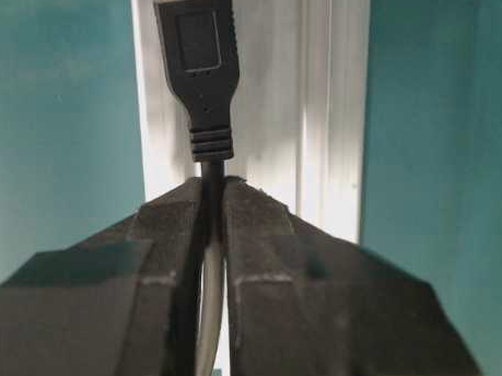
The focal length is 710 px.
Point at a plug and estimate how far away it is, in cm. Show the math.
Location: (193, 9)
Endpoints: (161, 51), (235, 43)
Size in pixels = sqrt((235 - 161)^2 + (51 - 43)^2) = 74 px
Physical size: about 1.6 cm
Distance from the camera = focal length * physical size / size in pixels = 710 * 1.6 / 74 = 15.4 cm
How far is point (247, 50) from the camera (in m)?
0.188
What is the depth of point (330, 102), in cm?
19.8
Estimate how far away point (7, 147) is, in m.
0.208
